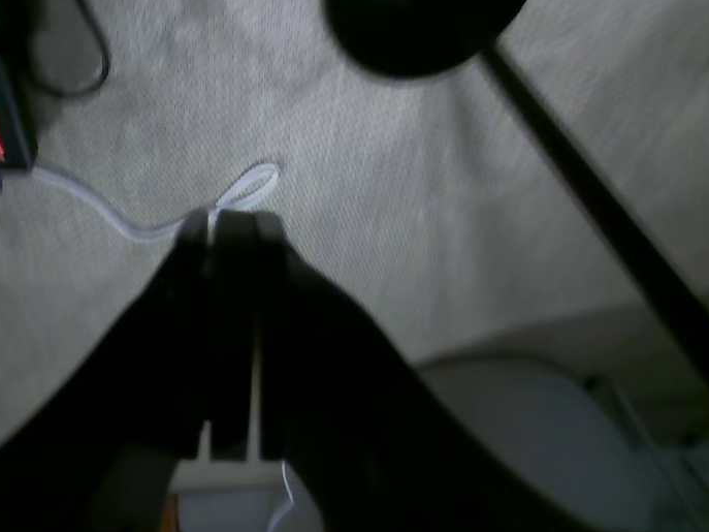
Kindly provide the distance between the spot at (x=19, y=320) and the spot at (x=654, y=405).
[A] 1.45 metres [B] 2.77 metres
A
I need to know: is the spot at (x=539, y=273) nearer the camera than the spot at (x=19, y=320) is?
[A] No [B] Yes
A
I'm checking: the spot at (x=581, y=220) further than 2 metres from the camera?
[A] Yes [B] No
B
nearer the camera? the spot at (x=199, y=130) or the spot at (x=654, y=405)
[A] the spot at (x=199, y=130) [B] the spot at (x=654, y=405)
A
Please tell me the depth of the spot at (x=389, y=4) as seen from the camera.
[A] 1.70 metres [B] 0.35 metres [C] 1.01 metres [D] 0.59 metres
D
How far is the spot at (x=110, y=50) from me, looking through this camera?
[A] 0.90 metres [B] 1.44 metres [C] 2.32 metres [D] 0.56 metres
D
